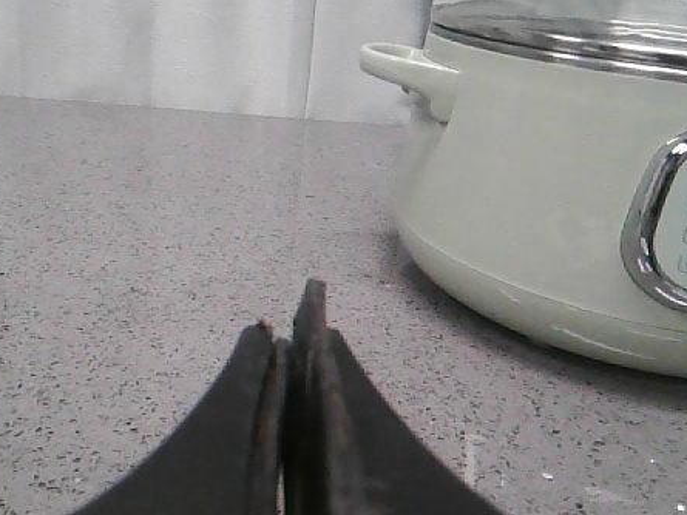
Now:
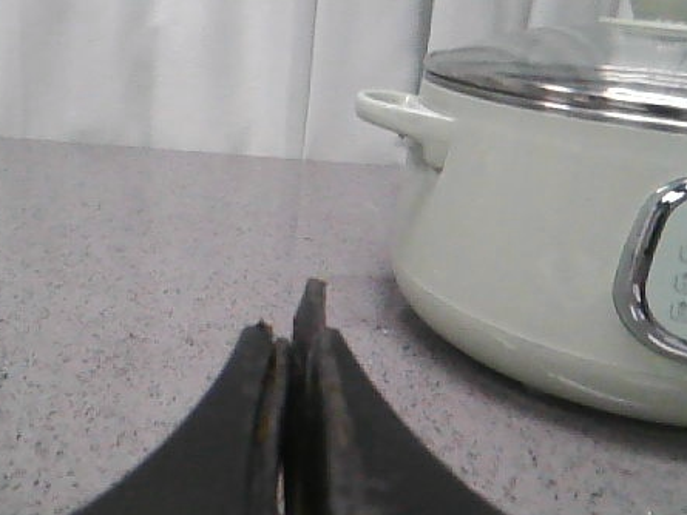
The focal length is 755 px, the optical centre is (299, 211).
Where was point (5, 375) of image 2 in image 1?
[6, 327]
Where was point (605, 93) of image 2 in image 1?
[616, 43]
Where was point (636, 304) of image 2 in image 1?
[644, 257]
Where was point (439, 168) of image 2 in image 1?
[444, 122]
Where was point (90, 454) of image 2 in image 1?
[92, 402]
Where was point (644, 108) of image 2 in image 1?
[656, 58]
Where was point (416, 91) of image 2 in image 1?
[421, 45]
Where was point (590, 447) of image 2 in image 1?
[593, 400]
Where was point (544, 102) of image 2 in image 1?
[553, 53]
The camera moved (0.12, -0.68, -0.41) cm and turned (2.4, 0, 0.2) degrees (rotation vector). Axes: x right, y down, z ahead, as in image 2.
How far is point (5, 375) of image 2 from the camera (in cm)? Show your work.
In image 1: (6, 327)
Lens distortion: small
Corrected for the turn = (6, 327) rotated by (-2.4, 0, -0.2) degrees = (4, 361)
Parallax in y = 361 - 375 = -14 px
Pixels from centre = 361 - 211 = 150 px
Depth = (focal length * move down - pixels from centre * move ahead) / parallax = (755 * (-0.68) - 150 * (-0.41)) / (-14) = (-513.4 - (-61.5)) / (-14) = -451.9 / (-14) = 32.3 cm
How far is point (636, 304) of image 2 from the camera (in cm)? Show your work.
In image 1: (644, 257)
Lens distortion: small
Corrected for the turn = (644, 257) rotated by (-2.4, 0, -0.2) degrees = (645, 288)
Parallax in y = 288 - 304 = -16 px
Pixels from centre = 288 - 211 = 77 px
Depth = (focal length * move down - pixels from centre * move ahead) / parallax = (755 * (-0.68) - 77 * (-0.41)) / (-16) = (-513.4 - (-31.57)) / (-16) = -481.83 / (-16) = 30.1 cm
